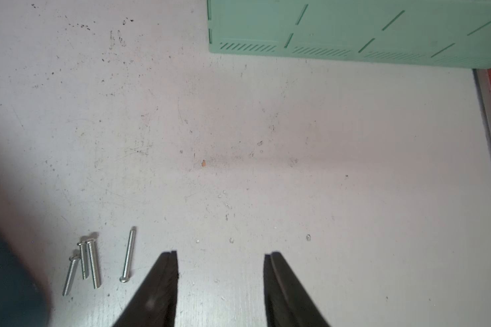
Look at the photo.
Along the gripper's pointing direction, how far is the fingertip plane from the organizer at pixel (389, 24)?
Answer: about 16.0 cm
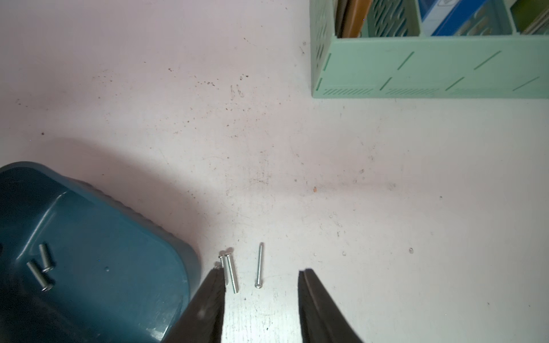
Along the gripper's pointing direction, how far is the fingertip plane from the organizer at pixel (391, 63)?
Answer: about 16.9 cm
